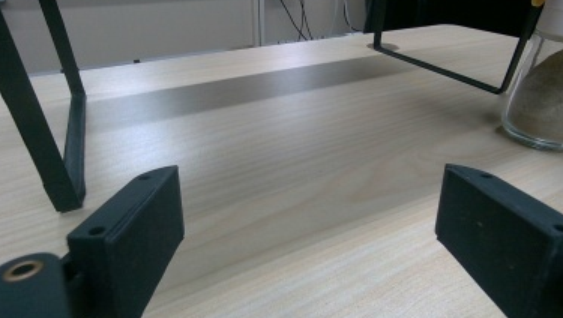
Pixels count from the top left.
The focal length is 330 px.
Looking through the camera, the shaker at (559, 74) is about 254 mm away.
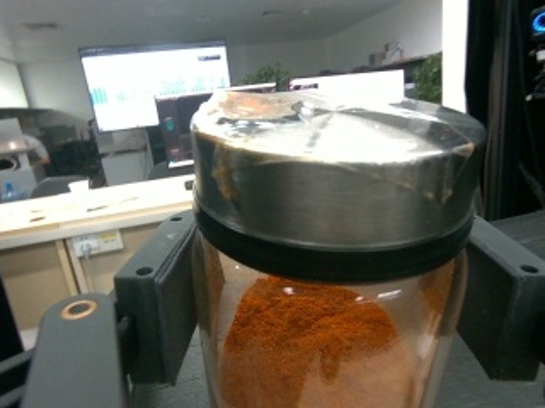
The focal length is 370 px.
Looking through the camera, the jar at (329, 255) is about 63 mm away.
